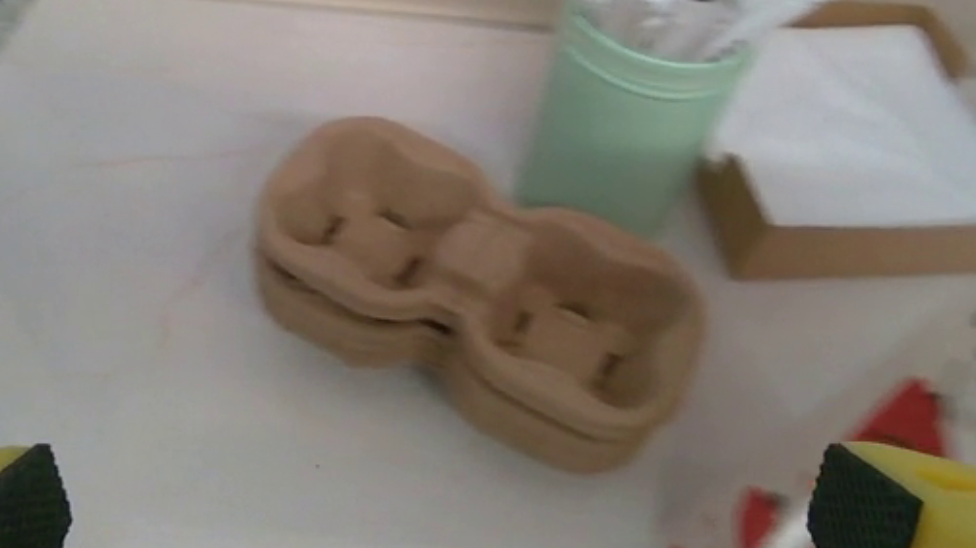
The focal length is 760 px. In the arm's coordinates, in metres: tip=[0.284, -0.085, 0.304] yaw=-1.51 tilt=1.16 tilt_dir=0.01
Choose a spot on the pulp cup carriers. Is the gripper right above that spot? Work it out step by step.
Pulp cup carriers: at (479, 299)
Going straight down, the gripper lands: below the picture
Gap right in the picture ≈ 0.044 m
Gap up in the picture ≈ 0.158 m
Picture right, in the arm's axes = (cos(yaw), sin(yaw)) = (cos(-1.51), sin(-1.51)) = (0.061, -0.998)
Picture up, in the arm's axes = (-sin(yaw), cos(yaw)) = (0.998, 0.061)
Move = gap right · picture right + gap up · picture up = 0.044 · (0.061, -0.998) + 0.158 · (0.998, 0.061) = (0.160, -0.034) m
Goal = tip + move = (0.284, -0.085) + (0.160, -0.034) = (0.444, -0.119) m
Length of the move = √(0.160² + (-0.034)²) = 0.164 m
Lined up (within 0.02 m)? 0.164 ≥ 0.02, so no
